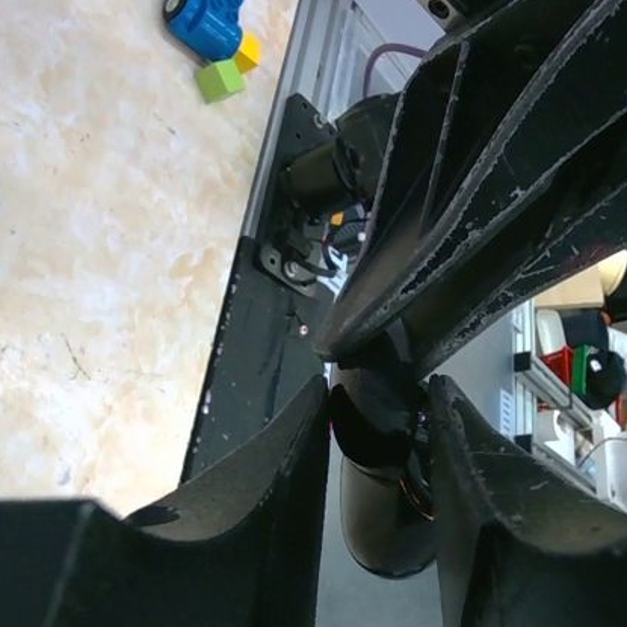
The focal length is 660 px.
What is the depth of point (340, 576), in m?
0.53
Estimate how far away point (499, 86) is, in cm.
15.0
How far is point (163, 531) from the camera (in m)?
0.07
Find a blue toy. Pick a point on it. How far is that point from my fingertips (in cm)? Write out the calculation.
Where the fingertips would meet: at (379, 393), depth ≈ 14.9 cm
Blue toy: at (201, 5), depth ≈ 50.4 cm
Forward = object depth − fingertip depth = 50.4 − 14.9 = 35.5 cm
Right of the fingertips ≈ -13.8 cm
Down from the fingertips ≈ -25.4 cm
Total distance = √(forward² + right² + down²) = √(35.5² + (-13.8)² + (-25.4)²) = 45.8 cm
